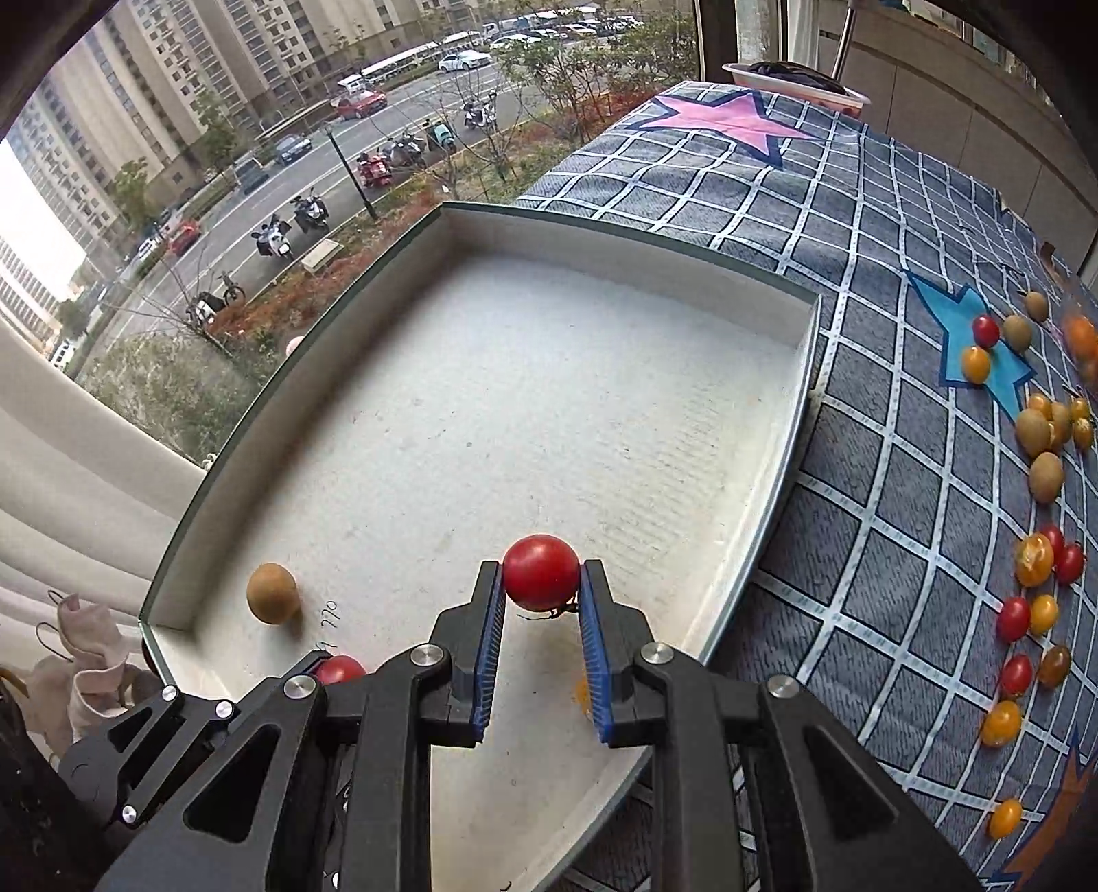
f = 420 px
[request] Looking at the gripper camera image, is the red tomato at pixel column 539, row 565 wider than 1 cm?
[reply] yes
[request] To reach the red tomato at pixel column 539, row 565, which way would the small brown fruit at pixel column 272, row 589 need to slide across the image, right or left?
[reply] right
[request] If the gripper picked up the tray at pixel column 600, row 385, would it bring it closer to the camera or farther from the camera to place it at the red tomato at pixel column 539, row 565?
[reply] closer
